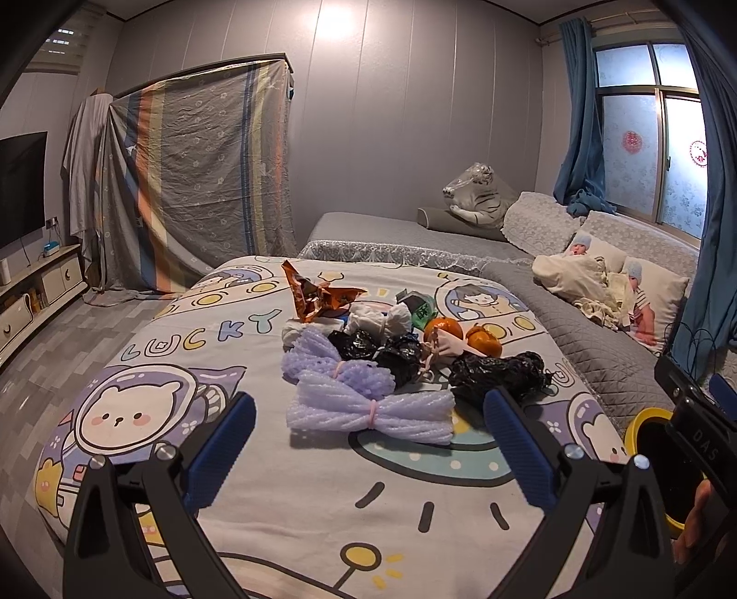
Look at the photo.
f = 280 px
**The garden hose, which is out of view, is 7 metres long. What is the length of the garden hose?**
The garden hose is stated to be 7 metres long.

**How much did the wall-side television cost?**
The photograph does not show the price of the television, so I cannot tell.

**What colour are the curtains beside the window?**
Teal blue

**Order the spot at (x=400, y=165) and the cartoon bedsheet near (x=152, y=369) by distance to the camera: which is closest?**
The cartoon bedsheet near (x=152, y=369).

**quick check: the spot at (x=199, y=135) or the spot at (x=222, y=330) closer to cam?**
The spot at (x=222, y=330).

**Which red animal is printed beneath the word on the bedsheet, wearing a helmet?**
The bear is white, not red.

